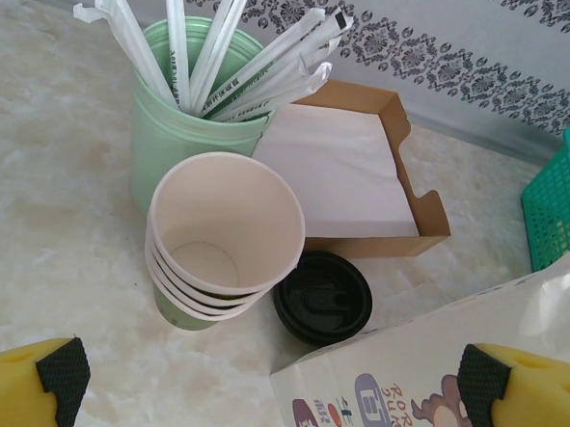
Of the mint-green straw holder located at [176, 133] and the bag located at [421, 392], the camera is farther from the mint-green straw holder.
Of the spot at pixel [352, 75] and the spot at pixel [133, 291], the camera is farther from the spot at pixel [352, 75].
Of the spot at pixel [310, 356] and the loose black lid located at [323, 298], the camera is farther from the loose black lid located at [323, 298].
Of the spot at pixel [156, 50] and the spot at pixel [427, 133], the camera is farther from the spot at pixel [427, 133].
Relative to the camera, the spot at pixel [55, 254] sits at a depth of 31.3 centimeters.
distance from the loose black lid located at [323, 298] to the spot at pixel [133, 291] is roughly 17.2 centimeters
